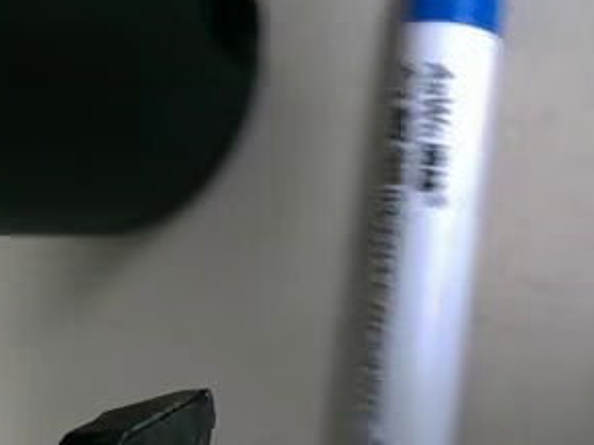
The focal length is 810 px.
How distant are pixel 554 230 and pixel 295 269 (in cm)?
4.1

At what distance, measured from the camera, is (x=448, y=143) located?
110 millimetres

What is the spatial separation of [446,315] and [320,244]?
28 millimetres

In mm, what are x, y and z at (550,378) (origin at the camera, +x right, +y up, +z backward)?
(37, -23, -112)

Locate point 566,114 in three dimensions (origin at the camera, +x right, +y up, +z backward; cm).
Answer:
(3.9, 1.6, -11.5)

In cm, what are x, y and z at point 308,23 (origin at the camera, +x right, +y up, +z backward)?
(0.2, 3.1, -13.2)

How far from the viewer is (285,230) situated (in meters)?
0.131

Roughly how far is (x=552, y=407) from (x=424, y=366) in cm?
2.1

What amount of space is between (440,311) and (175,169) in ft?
0.150

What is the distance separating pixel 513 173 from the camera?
117 millimetres

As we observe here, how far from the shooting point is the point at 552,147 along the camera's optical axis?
4.52 inches

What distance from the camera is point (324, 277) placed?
12.8 cm

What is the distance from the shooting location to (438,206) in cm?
10.9

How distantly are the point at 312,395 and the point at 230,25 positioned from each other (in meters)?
0.057

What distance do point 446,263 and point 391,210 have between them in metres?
0.011

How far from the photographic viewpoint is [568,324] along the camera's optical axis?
4.39 inches

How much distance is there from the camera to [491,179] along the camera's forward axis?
118mm

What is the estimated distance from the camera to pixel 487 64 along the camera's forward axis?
0.112 metres
